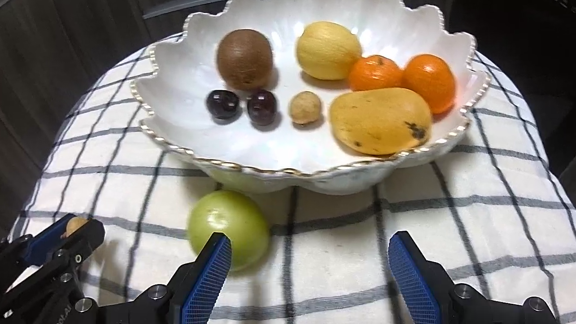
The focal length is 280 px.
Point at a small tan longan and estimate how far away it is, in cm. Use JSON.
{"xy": [306, 107], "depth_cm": 20.6}
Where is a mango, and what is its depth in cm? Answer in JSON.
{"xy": [386, 121], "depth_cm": 16.9}
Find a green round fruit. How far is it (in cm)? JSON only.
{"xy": [233, 214], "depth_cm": 13.9}
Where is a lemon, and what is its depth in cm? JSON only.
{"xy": [326, 50], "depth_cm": 22.0}
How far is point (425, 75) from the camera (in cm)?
17.5
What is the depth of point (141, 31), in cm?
73.7
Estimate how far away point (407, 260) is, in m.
0.096
